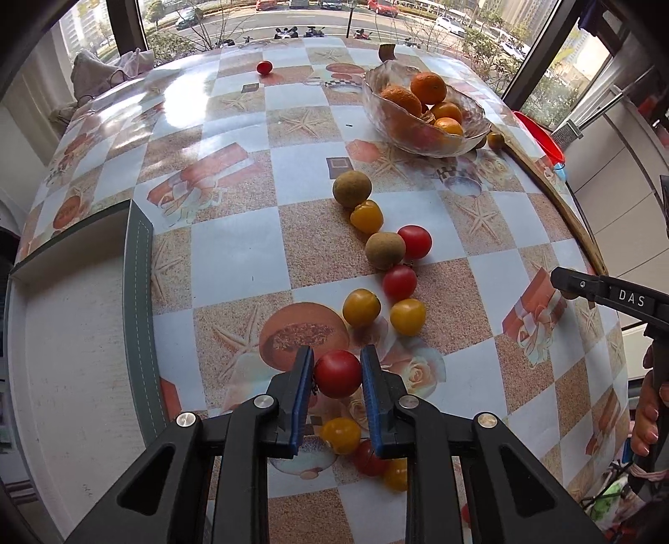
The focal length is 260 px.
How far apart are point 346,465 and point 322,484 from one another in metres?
0.020

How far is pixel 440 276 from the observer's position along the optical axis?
17.3 centimetres

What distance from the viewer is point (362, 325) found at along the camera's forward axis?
0.481 feet

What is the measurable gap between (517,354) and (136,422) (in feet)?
0.915

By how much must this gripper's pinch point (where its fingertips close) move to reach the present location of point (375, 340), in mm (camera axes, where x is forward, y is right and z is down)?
(24, 24, -2)

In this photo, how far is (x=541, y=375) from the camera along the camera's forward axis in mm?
157

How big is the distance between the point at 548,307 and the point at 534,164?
193mm

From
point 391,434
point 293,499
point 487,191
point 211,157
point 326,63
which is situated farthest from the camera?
point 326,63

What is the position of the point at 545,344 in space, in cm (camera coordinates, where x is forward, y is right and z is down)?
(16.6, 18.2, 5.0)

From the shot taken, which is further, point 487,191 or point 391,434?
point 487,191

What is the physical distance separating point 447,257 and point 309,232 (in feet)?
0.334

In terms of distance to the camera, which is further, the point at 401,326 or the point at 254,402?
the point at 401,326

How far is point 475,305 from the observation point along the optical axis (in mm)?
169

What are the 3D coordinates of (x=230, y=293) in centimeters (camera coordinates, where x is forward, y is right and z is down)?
(15.3, -6.7, 0.5)

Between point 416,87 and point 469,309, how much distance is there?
221mm

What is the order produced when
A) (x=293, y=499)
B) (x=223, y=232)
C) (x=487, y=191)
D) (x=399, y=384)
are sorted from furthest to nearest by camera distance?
(x=487, y=191) → (x=223, y=232) → (x=293, y=499) → (x=399, y=384)

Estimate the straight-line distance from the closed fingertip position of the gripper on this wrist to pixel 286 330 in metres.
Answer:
0.037

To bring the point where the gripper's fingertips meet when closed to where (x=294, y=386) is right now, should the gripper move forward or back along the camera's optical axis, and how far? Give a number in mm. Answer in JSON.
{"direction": "back", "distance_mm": 46}

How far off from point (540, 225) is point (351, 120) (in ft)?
0.751

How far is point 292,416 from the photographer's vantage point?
7.0 centimetres

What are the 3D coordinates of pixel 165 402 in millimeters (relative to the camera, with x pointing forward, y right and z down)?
(125, -109, 74)

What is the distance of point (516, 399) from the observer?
149 millimetres

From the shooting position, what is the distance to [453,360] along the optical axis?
0.507 ft

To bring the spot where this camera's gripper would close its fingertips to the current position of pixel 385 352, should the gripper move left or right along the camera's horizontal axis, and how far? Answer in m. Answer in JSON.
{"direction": "right", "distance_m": 0.030}

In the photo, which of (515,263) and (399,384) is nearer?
(399,384)

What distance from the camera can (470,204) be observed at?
0.200 metres

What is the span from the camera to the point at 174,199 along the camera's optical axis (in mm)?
170
